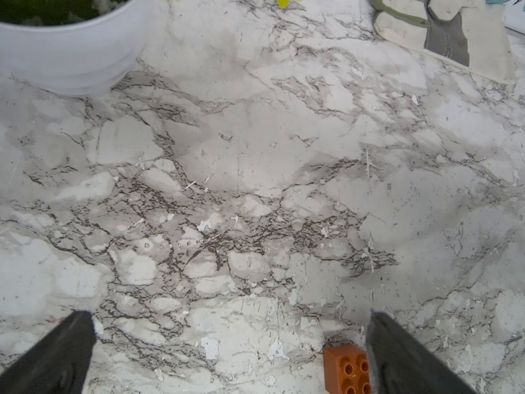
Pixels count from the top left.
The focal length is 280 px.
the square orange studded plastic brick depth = 10 inches.
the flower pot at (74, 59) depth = 6 inches.
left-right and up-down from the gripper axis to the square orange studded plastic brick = 4 inches to the right, then 6 inches down.
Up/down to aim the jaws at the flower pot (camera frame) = Up.
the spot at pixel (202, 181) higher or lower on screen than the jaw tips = Higher.
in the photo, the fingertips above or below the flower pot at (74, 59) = Below.
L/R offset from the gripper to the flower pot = 3 inches to the left.
